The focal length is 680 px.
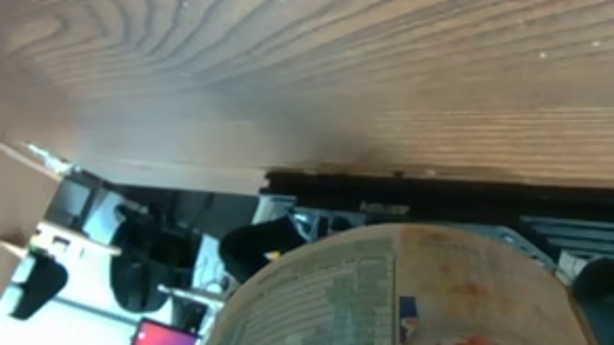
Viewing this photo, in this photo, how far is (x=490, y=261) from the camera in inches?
3.59

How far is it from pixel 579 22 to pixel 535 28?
0.018 metres

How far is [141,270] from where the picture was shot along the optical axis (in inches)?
187.93

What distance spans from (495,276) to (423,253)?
0.010 m

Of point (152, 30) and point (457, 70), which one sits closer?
point (457, 70)

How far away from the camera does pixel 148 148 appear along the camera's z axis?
2.180ft

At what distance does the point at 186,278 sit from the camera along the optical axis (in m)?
4.686

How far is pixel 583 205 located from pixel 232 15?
205 mm

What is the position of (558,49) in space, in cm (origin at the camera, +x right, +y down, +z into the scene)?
(9.2, -4.5, 24.3)

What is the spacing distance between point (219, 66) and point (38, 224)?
658 mm

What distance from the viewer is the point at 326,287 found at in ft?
0.284

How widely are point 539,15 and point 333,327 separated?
18.3cm

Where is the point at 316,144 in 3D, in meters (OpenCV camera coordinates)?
(0.008, -0.018, 0.459)

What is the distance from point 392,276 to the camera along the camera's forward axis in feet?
0.281

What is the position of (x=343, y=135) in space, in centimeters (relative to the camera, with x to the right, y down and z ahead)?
(2.4, -2.2, 42.5)

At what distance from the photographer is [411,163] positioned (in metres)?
0.422

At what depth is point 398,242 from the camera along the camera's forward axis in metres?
0.093

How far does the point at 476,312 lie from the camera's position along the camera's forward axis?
7.8 centimetres

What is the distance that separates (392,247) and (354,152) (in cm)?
35.5
